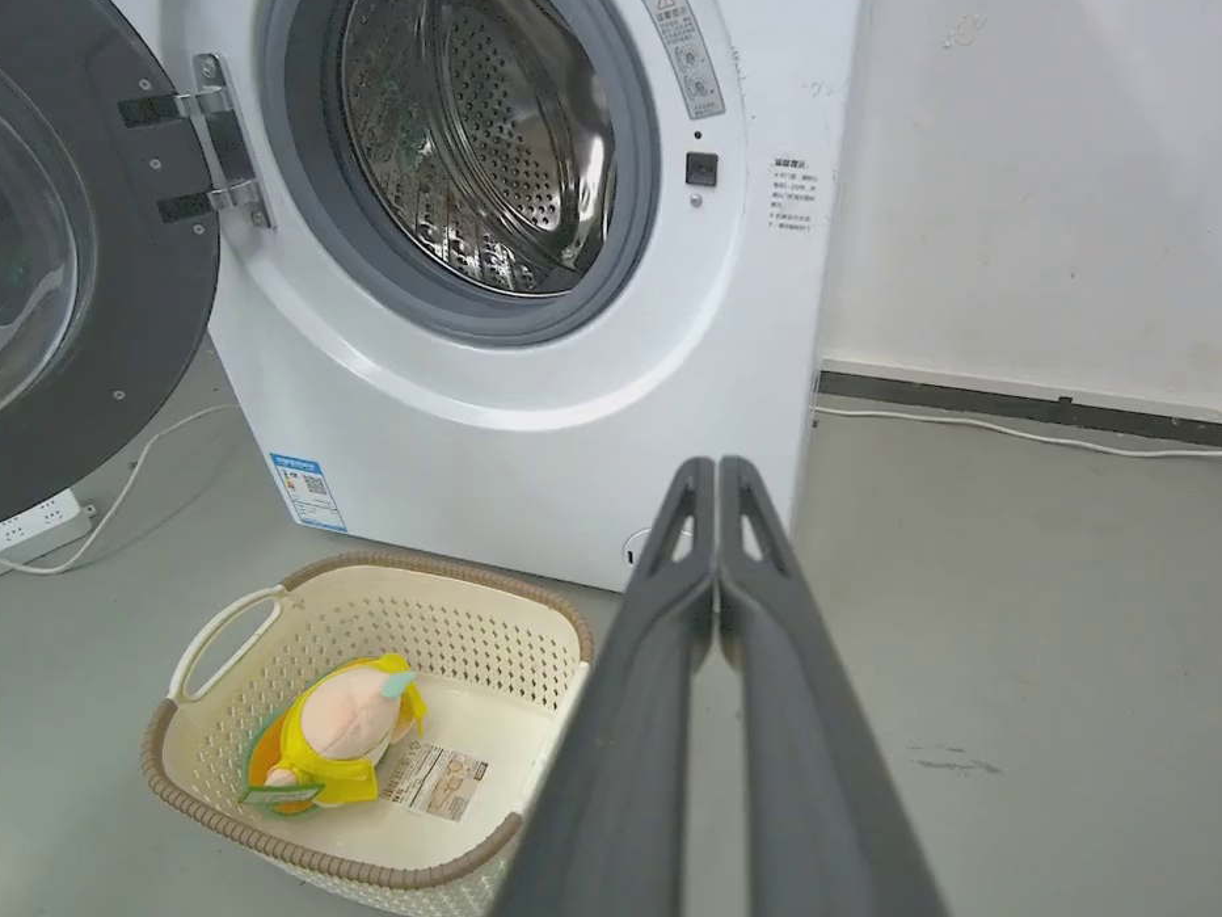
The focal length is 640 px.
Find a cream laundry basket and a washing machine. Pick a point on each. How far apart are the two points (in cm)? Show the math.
Cream laundry basket: at (491, 636), depth ~ 60.0 cm
Washing machine: at (374, 160), depth ~ 60.4 cm
Gap in the image plane ~ 46.3 cm
Depth gap = 60.4 - 60.0 = 0.4 cm
Straight-line distance = sqrt(gap in the image plane**2 + depth gap**2) = sqrt(46.3**2 + 0.4**2) = 46.3 cm
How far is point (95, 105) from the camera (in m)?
0.438
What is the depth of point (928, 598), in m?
0.752
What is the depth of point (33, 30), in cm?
39.6
